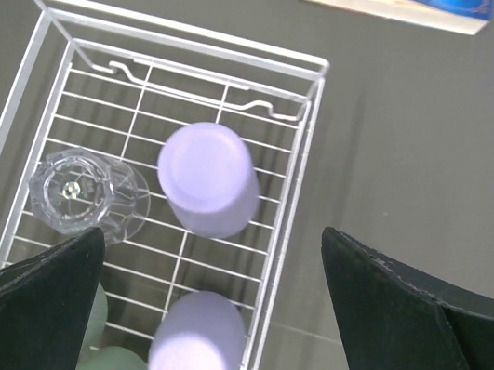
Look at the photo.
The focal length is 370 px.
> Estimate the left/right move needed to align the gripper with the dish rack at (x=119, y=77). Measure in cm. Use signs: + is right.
-11.6
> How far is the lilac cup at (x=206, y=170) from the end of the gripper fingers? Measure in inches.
3.5
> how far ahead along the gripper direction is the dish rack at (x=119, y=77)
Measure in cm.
29.6
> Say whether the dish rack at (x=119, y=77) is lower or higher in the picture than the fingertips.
higher
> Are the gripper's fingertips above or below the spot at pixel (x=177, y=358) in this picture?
above
